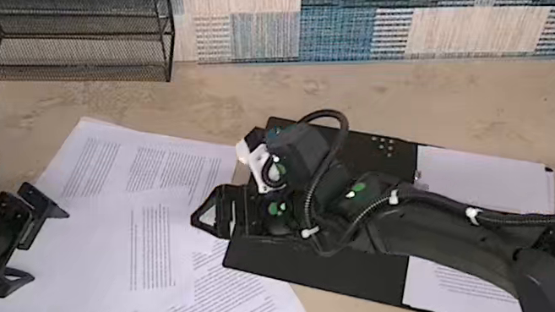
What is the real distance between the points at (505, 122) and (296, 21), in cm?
41.9
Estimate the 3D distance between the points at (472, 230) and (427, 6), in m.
0.70
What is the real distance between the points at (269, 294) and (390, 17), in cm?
56.9
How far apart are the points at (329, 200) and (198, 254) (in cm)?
33.0
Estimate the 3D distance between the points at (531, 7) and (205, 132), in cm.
64.2
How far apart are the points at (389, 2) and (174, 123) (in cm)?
45.3
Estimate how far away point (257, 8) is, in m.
1.18
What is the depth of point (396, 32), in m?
1.23
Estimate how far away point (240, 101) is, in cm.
117.7
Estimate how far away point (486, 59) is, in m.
1.27
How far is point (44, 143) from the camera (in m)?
1.14
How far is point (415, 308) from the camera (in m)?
0.91
